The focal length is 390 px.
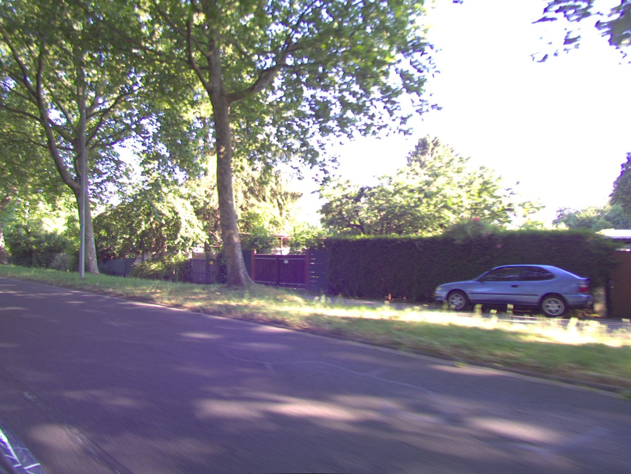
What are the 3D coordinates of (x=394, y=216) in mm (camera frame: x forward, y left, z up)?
(16609, -3326, 835)

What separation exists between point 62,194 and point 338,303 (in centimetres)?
2092

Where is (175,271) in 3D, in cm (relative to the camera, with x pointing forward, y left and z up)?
(2426, 866, -208)

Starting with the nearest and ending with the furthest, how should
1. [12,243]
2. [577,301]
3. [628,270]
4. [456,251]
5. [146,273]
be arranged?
[577,301]
[628,270]
[456,251]
[146,273]
[12,243]

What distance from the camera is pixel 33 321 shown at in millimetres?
7832

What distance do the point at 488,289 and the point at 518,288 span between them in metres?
0.75

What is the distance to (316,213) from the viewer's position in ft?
68.8

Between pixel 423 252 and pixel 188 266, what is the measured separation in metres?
15.5

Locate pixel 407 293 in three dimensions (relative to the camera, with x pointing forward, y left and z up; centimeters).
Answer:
(1496, -348, -209)

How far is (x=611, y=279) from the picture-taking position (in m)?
11.0

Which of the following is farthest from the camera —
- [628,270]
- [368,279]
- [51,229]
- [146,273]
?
[51,229]

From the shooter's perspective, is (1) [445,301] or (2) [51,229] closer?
(1) [445,301]

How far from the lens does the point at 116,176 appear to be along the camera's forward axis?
21066 millimetres

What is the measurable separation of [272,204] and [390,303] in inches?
611

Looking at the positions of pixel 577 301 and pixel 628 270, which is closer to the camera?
pixel 577 301

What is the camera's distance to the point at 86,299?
10937 millimetres

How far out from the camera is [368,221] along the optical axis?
20.4 metres

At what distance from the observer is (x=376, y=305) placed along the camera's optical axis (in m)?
12.8

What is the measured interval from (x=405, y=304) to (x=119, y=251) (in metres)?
20.5

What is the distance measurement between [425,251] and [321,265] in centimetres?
515

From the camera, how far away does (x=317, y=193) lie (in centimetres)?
1996

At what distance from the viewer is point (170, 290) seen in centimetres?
1134

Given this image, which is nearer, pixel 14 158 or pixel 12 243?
pixel 14 158
